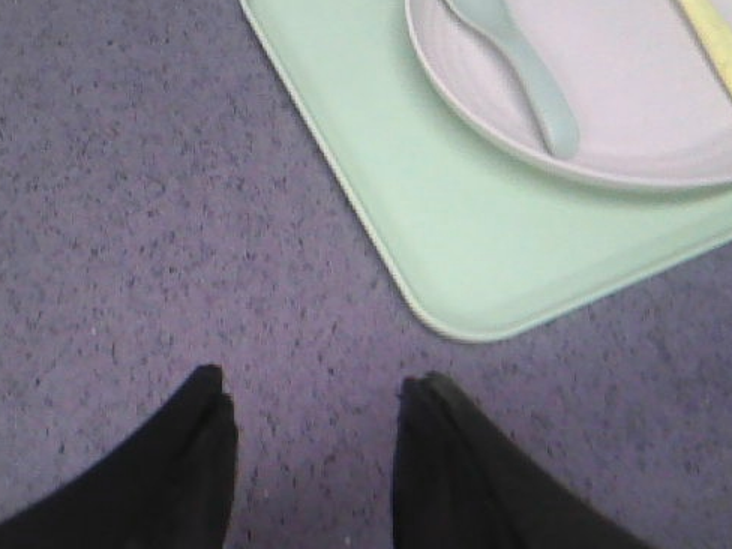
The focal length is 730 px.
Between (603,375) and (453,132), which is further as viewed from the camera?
(453,132)

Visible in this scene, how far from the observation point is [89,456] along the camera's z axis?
0.294m

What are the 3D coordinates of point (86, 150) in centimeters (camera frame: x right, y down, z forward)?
(-14.0, -6.2, 36.3)

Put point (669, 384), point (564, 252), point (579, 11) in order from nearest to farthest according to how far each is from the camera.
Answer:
point (669, 384), point (564, 252), point (579, 11)

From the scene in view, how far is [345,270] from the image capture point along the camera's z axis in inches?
13.24

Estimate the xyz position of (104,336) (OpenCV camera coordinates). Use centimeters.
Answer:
(-11.4, 2.7, 31.7)

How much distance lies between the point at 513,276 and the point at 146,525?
279 millimetres

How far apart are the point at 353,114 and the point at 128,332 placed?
0.511 feet

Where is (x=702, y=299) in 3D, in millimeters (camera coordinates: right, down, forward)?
(149, 11, 337)

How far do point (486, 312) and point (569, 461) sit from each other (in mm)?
69

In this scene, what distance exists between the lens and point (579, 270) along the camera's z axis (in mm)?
338

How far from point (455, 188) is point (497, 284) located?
0.054 metres

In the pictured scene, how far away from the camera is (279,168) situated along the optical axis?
361 millimetres

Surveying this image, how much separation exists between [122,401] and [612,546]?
26.3cm

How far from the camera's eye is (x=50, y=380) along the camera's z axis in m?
0.307

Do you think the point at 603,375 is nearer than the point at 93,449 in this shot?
No

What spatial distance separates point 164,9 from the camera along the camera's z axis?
16.12 inches

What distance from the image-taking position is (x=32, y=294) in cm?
32.5

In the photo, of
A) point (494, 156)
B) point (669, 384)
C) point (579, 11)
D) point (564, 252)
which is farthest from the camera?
point (579, 11)

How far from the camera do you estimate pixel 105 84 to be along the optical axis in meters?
0.383

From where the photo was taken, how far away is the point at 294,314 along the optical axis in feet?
1.069

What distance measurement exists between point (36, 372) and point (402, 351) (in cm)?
15.6

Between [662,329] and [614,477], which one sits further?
[662,329]
